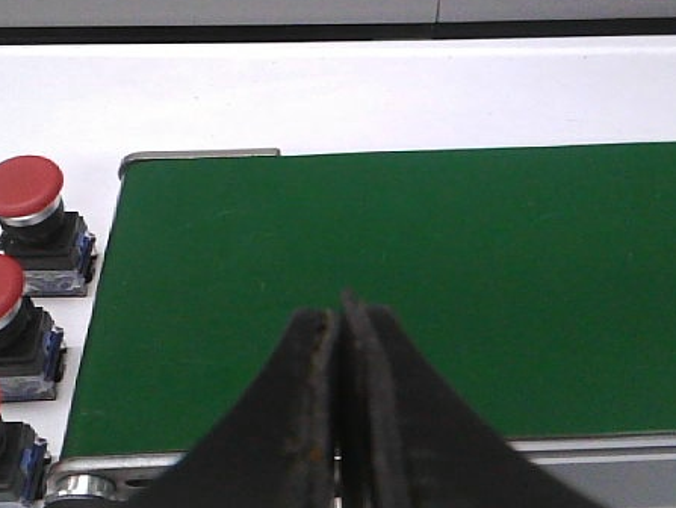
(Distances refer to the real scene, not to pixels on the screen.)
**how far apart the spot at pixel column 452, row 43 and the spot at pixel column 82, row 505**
398 mm

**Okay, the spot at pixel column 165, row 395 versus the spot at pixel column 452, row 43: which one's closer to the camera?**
the spot at pixel column 165, row 395

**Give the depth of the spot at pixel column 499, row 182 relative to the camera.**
351 mm

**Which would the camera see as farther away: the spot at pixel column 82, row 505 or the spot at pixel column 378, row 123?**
the spot at pixel column 378, row 123

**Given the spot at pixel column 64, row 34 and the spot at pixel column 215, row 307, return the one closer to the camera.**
the spot at pixel column 215, row 307

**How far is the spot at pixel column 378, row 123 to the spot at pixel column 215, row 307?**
215 mm

